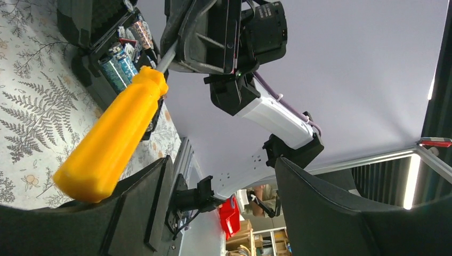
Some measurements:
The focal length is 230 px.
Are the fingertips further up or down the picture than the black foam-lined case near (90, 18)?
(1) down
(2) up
1
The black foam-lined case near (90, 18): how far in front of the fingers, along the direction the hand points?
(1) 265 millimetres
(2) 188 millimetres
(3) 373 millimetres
1
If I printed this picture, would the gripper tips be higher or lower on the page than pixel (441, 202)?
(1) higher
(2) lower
1
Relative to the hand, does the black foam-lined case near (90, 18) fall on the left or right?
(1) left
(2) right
1
